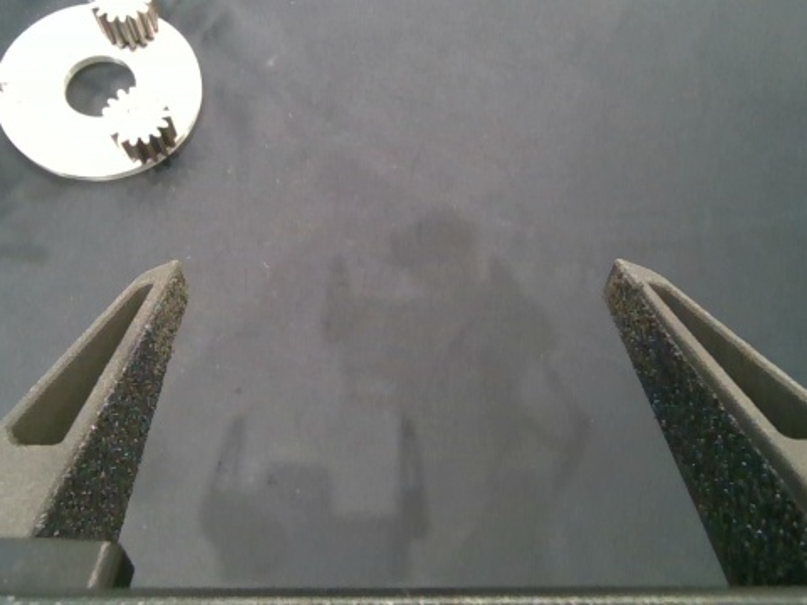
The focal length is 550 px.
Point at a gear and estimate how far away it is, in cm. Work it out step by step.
Position in the image: (145, 131)
Opposite edges: (120, 147), (163, 104)
Apparent size = sqrt((163 - 120)**2 + (147 - 104)**2) = 61 px
Physical size ~ 3.9 cm
Depth = focal length * physical size / apparent size = 550 * 3.9 / 61 = 35.2 cm
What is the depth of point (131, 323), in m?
0.101
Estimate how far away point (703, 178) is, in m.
0.408
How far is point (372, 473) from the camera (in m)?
0.333
